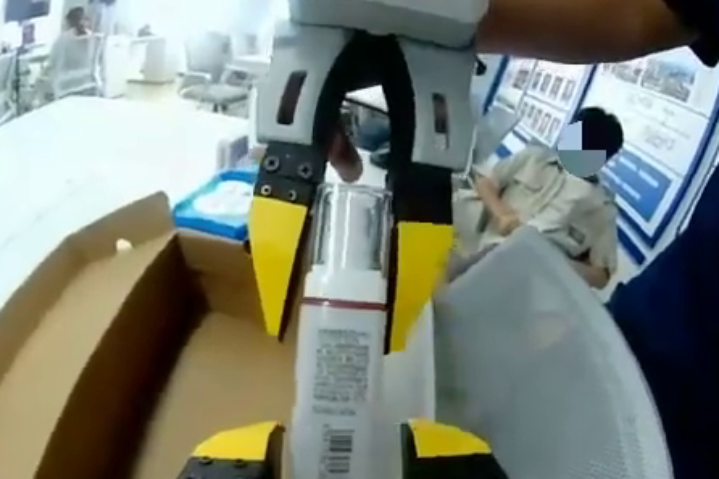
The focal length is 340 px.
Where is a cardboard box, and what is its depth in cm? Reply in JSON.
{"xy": [131, 350], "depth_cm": 20.8}
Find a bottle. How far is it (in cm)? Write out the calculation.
Pixel: (339, 423)
Edge pixels: (297, 351), (382, 351)
Apparent span = 382 - 297 = 85 px
Actual span ≈ 2.7 cm
Distance from the camera = focal length * actual span / apparent span = 340 * 2.7 / 85 = 10.8 cm
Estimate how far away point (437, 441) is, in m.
0.09
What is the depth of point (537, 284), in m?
0.32
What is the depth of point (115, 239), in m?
0.28
